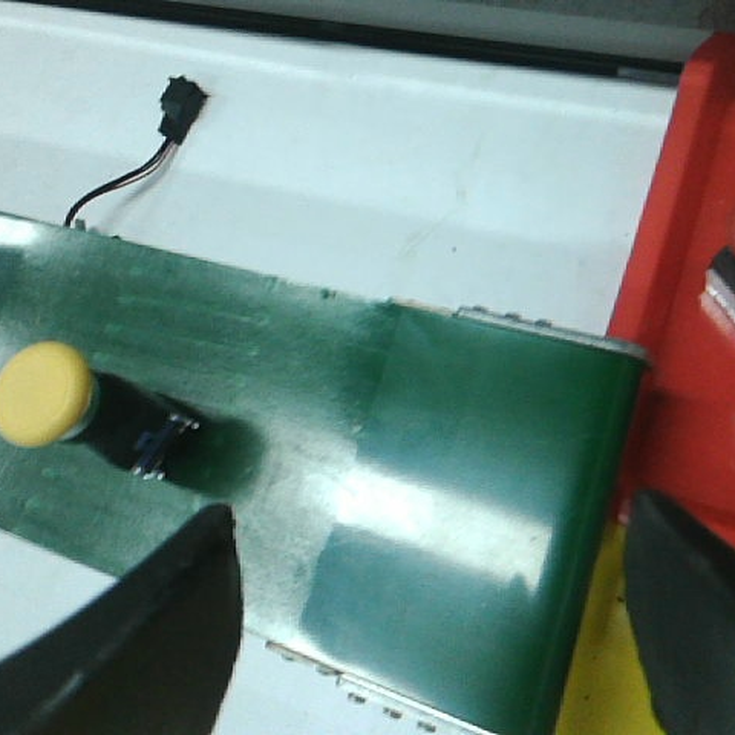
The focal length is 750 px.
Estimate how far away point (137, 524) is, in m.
0.321
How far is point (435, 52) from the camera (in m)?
0.449
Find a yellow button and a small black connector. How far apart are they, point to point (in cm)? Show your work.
Yellow button: pixel (42, 391), depth ≈ 26.8 cm
Small black connector: pixel (181, 103), depth ≈ 46.8 cm
Offset in the image plane ≈ 16.7 cm
Depth offset = 46.8 − 26.8 = 20.0 cm
Distance = √(offset in the image plane² + depth offset²) = √(16.7² + 20.0²) = 26.1 cm
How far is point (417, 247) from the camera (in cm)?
40.9
